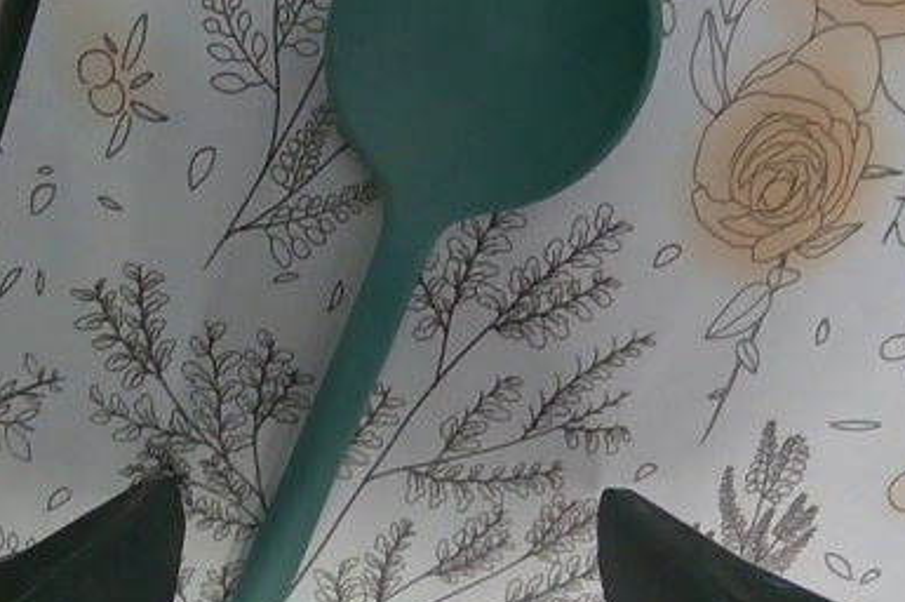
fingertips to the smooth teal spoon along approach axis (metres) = 0.032
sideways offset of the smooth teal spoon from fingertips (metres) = 0.014 to the right
